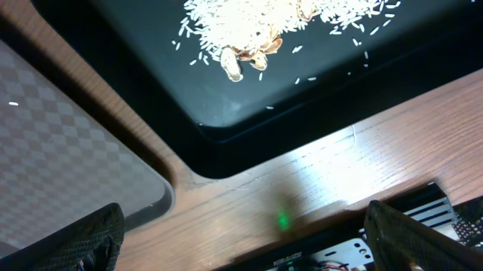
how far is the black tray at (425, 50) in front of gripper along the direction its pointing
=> 12.2 centimeters
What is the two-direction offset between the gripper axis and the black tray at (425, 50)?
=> right by 14.0 centimeters; up by 5.3 centimeters
